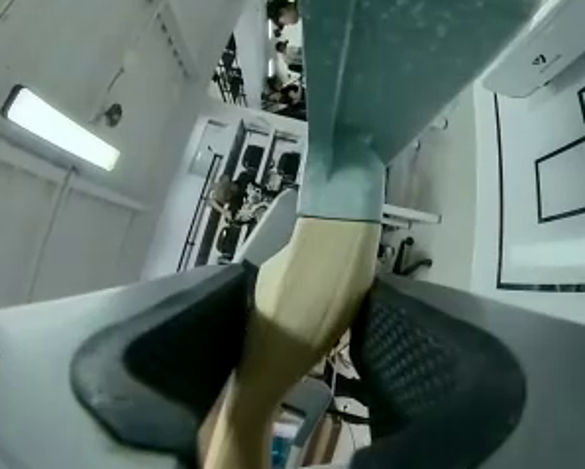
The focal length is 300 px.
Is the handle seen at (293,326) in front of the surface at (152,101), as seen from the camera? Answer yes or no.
Yes.
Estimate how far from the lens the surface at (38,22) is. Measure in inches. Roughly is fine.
Around 50 inches.
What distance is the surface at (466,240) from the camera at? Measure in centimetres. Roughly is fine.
Around 164 centimetres.
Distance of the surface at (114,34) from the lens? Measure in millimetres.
Around 2016 millimetres.
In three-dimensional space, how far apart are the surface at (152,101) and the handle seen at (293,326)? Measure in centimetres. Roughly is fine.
Around 380 centimetres.
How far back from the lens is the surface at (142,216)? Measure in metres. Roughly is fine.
Around 3.69 metres.
